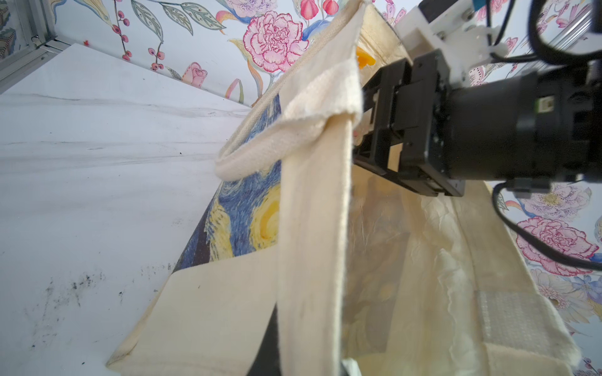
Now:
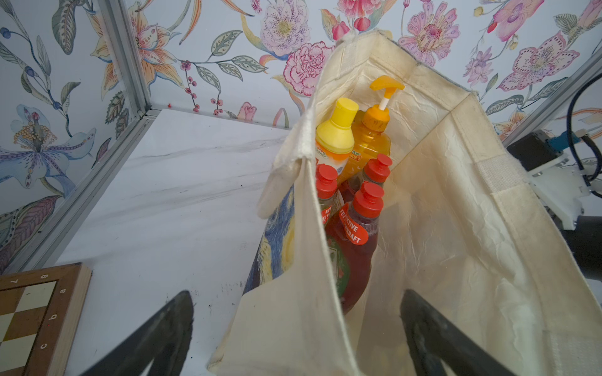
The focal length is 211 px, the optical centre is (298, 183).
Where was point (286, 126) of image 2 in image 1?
[240, 101]
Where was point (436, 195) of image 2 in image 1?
hidden
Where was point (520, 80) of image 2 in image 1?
hidden
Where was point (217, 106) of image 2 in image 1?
[157, 59]
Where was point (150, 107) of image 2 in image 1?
[53, 37]
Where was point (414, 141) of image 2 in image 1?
hidden
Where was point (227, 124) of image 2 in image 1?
[168, 82]
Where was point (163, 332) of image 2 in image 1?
on the gripper
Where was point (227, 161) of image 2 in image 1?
[163, 123]
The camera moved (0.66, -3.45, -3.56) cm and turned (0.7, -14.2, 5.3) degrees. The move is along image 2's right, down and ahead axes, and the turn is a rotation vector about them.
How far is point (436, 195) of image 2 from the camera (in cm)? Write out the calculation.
Match in image 1: hidden, so can't triangulate
Estimated depth ≈ 27.2 cm
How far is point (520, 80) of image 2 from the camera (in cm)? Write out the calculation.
Match in image 1: hidden, so can't triangulate
Estimated depth ≈ 62.6 cm
